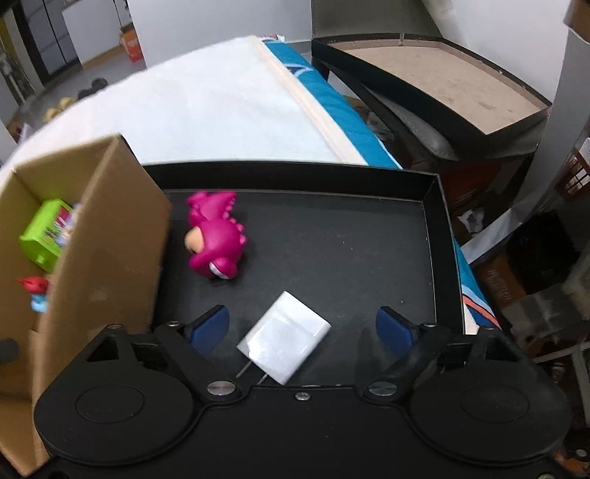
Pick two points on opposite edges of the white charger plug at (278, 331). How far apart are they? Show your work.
Real size ≈ 3.6 cm
Opposite edges: (261, 317), (308, 357)
Apparent size = √((308 − 261)² + (357 − 317)²) = 62 px
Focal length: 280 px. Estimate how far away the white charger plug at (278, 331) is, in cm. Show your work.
Depth = focal length × real size / apparent size = 280 × 3.6 / 62 = 16.3 cm
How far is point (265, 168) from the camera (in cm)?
20.1
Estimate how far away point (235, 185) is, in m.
0.217
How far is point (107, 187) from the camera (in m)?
0.119
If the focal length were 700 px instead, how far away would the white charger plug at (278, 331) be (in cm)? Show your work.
Depth = focal length × real size / apparent size = 700 × 3.6 / 62 = 40.6 cm
